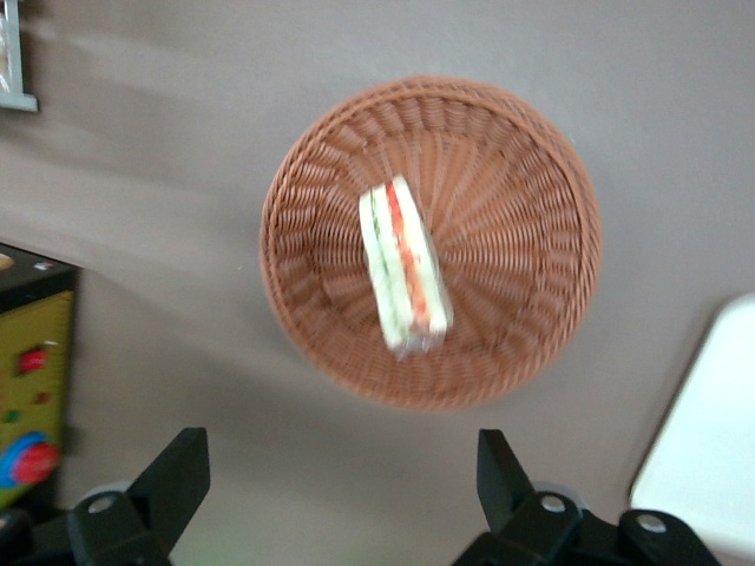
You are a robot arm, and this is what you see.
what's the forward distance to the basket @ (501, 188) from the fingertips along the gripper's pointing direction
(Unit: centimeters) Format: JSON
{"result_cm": 26.8}
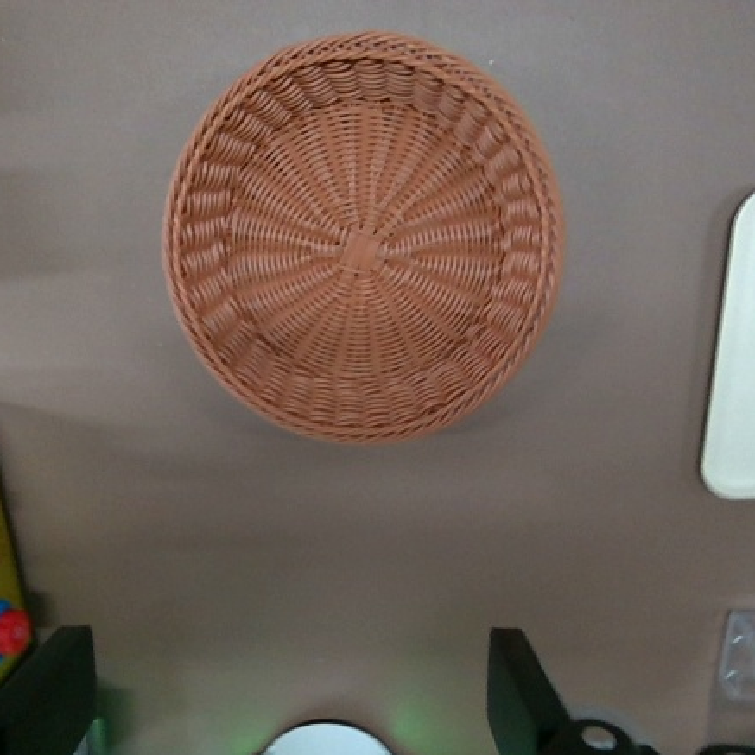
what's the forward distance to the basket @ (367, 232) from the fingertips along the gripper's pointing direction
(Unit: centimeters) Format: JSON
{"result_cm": 39.0}
